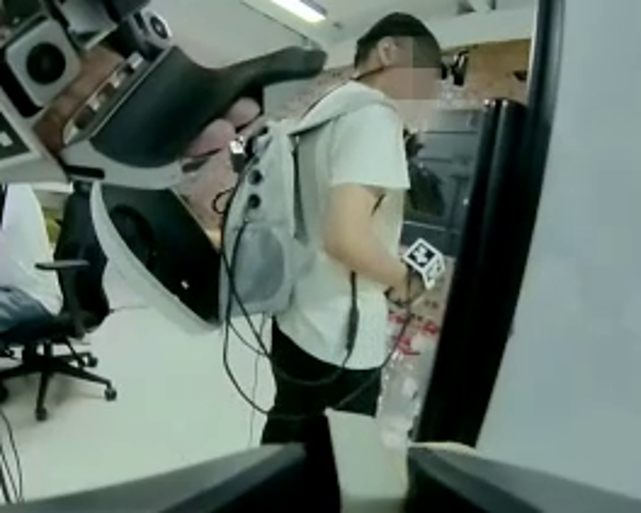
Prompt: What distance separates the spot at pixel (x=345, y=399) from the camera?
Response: 708 millimeters

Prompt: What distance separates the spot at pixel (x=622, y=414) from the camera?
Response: 82 millimeters

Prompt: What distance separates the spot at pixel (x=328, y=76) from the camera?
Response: 3342 millimeters

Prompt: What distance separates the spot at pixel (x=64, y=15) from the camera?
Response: 148 millimeters

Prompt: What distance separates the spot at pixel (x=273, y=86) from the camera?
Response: 183 millimeters

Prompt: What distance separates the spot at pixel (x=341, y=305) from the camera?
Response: 682 millimeters

